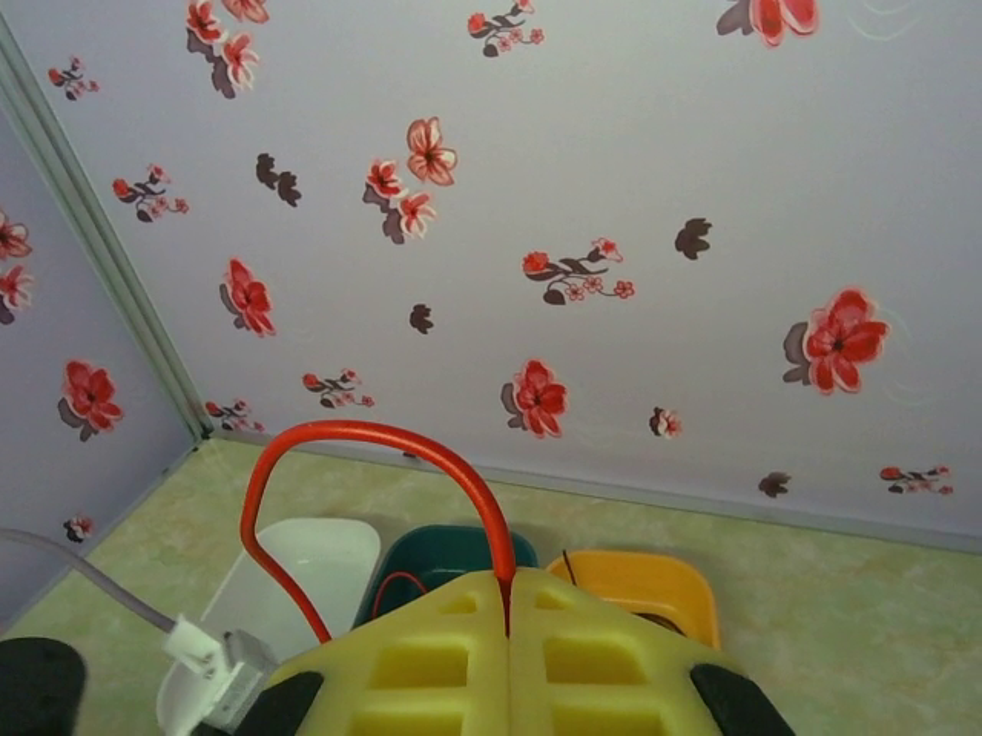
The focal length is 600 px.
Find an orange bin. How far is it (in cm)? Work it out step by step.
Position in the image: (646, 583)
Edge pixels: (575, 551), (716, 613)
Apparent size = sqrt((716 - 575)^2 + (613 - 551)^2) = 154 px
Actual size: about 14.0 cm
Depth = focal length * actual size / apparent size = 600 * 14.0 / 154 = 54.5 cm
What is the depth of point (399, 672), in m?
0.072
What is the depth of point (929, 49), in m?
0.435
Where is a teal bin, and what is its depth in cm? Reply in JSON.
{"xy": [434, 552], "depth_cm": 66.7}
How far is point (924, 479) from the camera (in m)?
0.629
